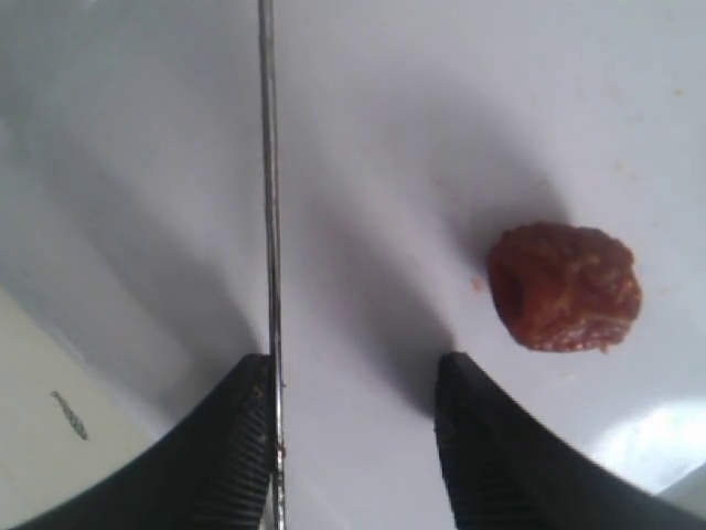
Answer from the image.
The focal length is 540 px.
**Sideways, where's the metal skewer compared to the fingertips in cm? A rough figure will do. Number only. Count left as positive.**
+2

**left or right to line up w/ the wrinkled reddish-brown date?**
right

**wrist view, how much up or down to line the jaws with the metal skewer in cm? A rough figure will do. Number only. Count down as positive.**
-4

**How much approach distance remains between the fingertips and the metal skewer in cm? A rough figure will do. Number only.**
1

